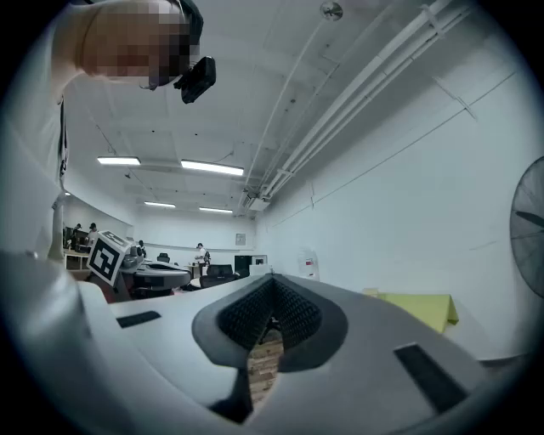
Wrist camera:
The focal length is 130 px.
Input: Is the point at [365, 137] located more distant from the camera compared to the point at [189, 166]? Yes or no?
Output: no
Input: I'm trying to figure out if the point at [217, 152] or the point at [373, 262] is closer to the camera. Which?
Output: the point at [373, 262]
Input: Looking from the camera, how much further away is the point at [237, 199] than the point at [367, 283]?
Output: 4.20 m
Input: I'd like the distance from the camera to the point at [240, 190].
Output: 4.81 m
